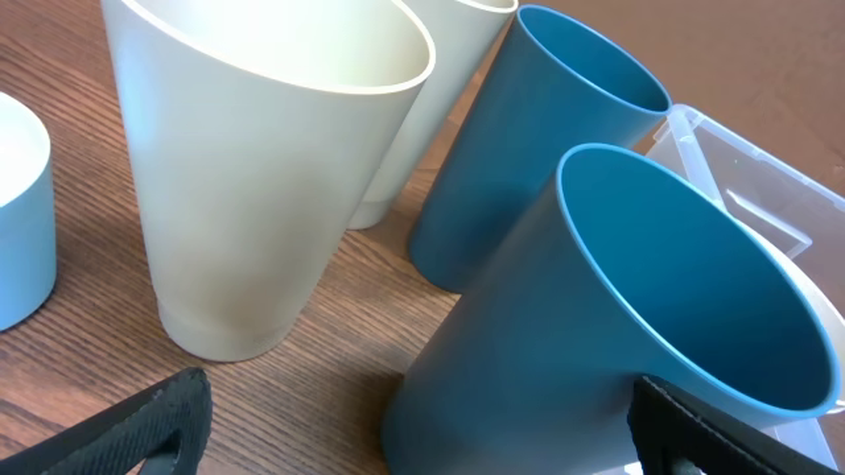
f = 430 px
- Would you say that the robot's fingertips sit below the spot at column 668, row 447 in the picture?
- no
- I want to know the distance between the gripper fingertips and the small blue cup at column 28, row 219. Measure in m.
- 0.16 m
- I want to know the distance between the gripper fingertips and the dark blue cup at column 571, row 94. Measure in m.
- 0.15 m
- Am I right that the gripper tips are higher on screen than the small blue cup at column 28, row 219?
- no
